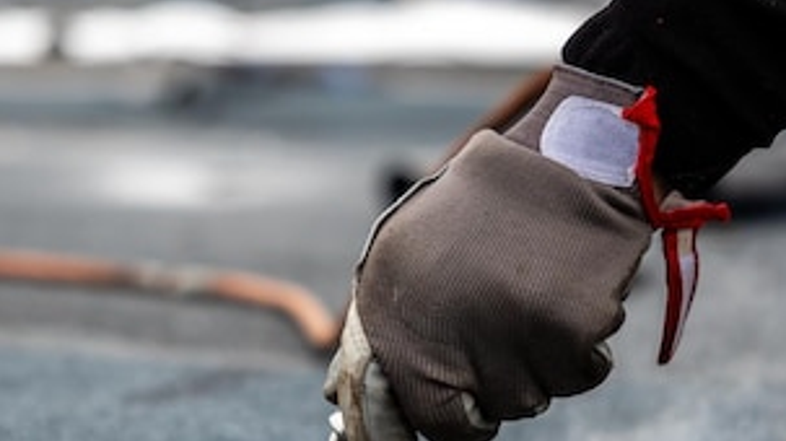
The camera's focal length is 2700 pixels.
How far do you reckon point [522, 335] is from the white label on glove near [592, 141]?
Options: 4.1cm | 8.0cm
8.0cm
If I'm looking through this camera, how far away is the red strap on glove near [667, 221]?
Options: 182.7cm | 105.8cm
105.8cm
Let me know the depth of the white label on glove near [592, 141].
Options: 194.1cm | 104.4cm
104.4cm
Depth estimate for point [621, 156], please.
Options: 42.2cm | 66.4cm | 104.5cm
104.5cm
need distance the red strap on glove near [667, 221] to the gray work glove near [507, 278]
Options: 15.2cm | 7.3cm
7.3cm
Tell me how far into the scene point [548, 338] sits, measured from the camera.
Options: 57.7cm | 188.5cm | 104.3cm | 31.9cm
104.3cm
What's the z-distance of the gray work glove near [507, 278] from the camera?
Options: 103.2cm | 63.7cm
103.2cm
